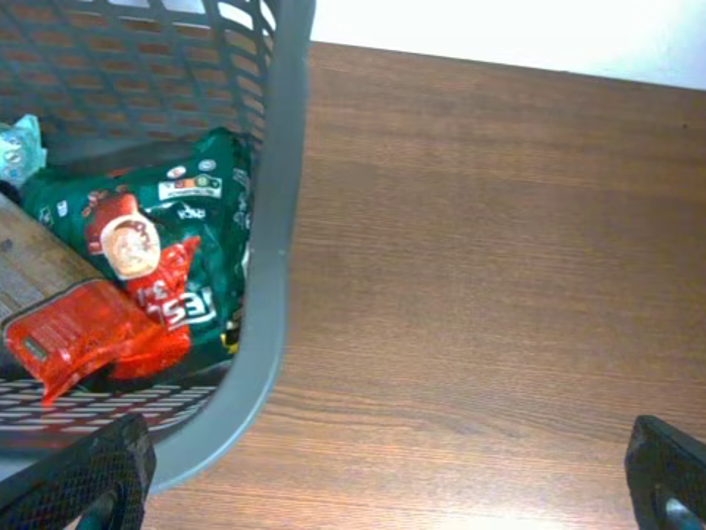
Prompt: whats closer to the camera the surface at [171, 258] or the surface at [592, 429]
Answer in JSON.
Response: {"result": "surface at [171, 258]"}

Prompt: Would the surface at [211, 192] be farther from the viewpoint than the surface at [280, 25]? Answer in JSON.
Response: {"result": true}

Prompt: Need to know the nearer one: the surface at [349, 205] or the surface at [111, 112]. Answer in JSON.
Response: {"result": "surface at [111, 112]"}

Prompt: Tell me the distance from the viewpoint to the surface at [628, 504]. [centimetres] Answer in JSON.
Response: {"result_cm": 44.7}

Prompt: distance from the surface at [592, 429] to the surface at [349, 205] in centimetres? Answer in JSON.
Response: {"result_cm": 34.0}

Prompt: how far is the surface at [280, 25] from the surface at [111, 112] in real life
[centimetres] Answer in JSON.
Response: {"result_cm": 27.3}

